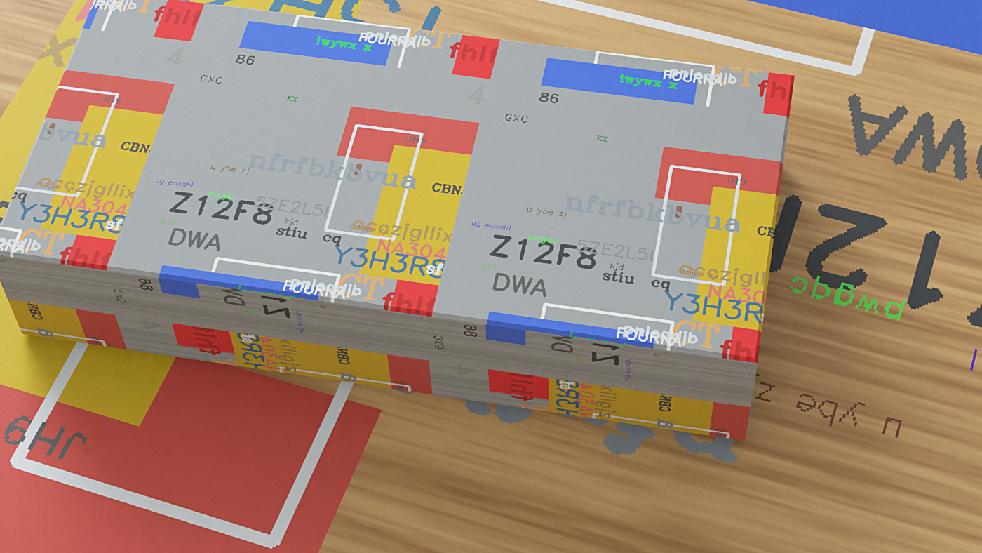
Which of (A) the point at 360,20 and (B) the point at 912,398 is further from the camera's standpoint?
(A) the point at 360,20

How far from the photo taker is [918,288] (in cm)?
46.7

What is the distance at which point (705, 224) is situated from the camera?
0.436 m

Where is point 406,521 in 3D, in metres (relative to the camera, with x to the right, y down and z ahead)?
(-0.019, 0.056, 0.434)

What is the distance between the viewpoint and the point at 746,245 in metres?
0.432

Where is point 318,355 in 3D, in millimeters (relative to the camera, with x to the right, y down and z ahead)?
(-41, 19, 448)

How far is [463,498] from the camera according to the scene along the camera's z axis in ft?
1.434

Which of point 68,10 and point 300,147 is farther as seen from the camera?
point 68,10

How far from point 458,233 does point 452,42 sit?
2.32 inches

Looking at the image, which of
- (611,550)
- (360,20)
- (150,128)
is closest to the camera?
(611,550)

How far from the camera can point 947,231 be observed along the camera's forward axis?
477mm

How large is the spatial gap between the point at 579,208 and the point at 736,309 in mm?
45

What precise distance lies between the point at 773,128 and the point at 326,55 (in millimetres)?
111

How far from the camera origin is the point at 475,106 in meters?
0.458

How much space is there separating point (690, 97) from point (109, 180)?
0.140 meters

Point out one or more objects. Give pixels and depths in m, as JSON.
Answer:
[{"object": "box", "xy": [406, 211], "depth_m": 0.441}]

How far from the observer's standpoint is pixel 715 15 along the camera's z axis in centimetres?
52.1

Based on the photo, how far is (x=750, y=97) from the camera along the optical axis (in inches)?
18.00
